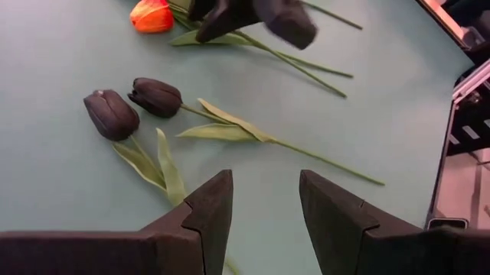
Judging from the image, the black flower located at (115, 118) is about 0.046 meters long.
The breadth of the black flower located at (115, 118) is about 0.030 meters.
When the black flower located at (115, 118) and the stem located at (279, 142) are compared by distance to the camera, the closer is the black flower.
